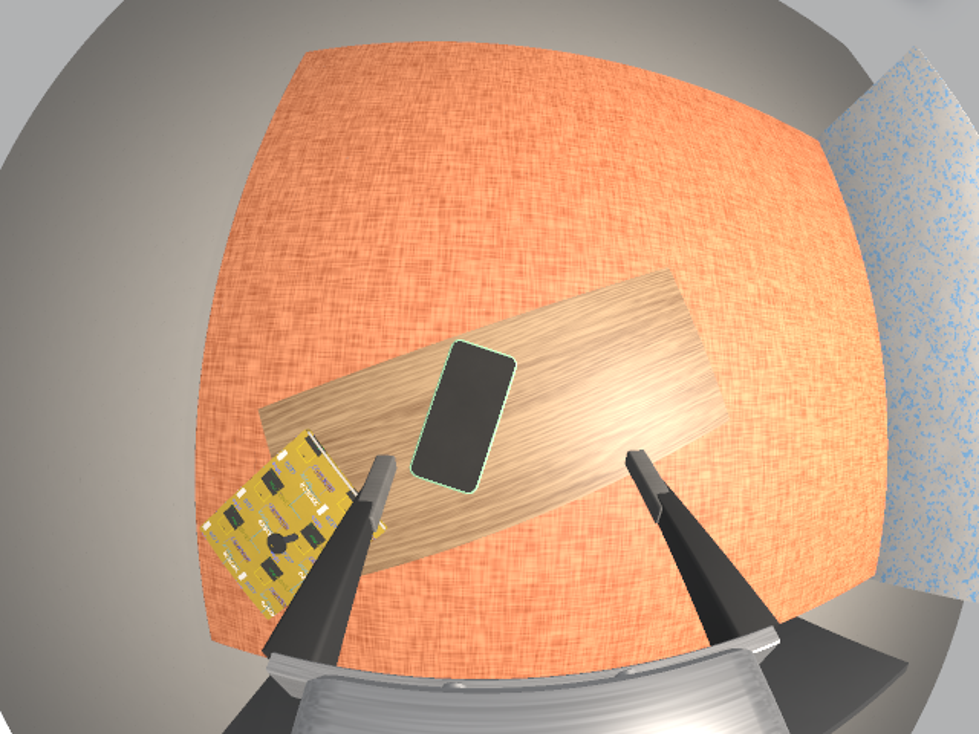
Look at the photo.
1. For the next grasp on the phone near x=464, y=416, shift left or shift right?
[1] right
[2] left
2
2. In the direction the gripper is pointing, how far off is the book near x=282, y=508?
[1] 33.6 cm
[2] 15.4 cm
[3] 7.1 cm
2
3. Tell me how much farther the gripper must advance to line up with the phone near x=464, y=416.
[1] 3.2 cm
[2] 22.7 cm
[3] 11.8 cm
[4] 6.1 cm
2
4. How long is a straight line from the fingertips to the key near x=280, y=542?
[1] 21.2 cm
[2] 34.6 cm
2
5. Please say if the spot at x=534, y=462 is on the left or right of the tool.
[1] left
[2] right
2
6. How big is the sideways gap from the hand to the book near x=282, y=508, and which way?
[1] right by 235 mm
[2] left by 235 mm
2
